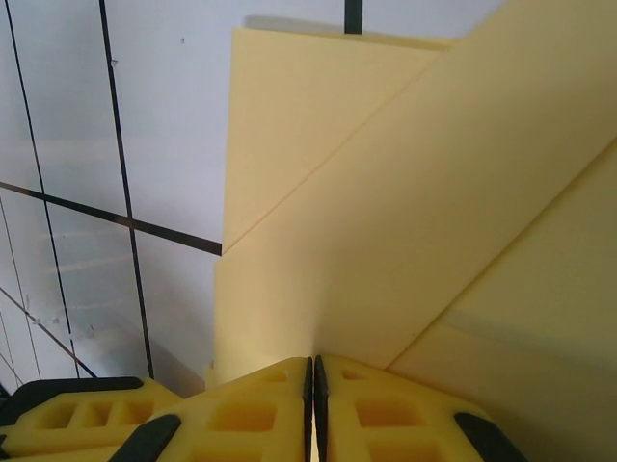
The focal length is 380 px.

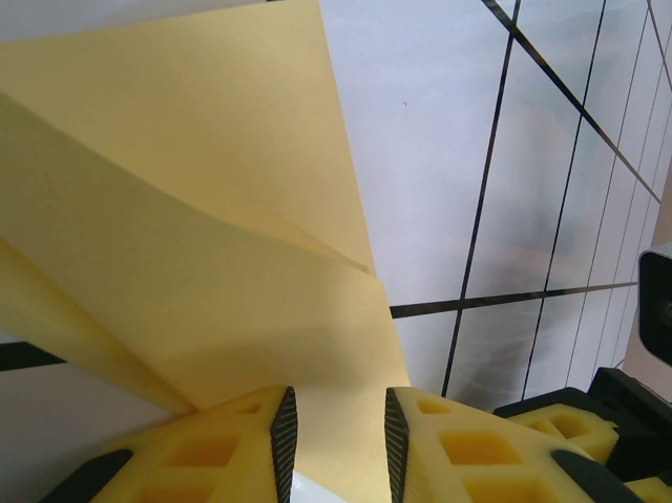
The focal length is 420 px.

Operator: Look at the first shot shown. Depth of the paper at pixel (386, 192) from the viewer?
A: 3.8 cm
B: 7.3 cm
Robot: B
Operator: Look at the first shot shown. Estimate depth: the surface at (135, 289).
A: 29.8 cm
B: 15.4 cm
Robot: B
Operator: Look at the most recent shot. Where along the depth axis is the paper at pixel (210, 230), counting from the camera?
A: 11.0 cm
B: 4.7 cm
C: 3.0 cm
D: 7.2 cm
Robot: D
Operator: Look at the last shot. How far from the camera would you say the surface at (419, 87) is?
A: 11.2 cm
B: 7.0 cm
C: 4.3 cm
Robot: A
